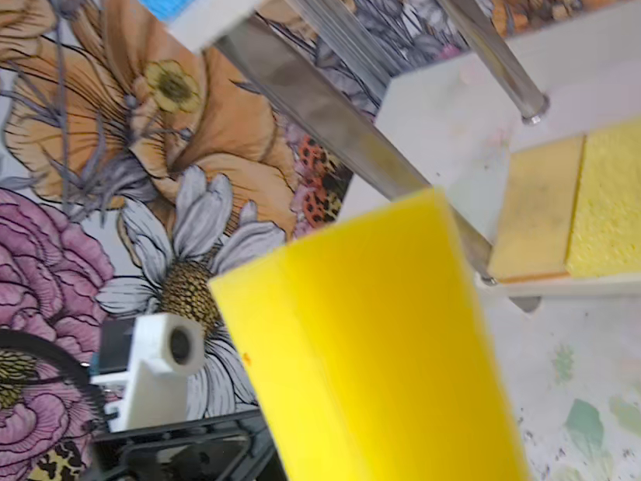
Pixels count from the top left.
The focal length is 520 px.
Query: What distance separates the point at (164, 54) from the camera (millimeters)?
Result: Roughly 756 mm.
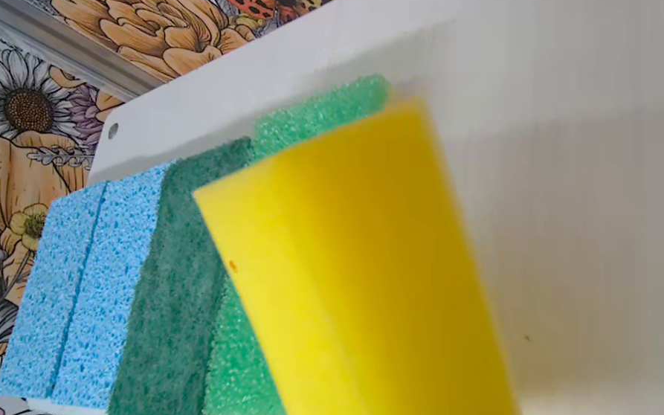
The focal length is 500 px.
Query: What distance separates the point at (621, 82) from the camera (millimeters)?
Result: Roughly 137 mm.
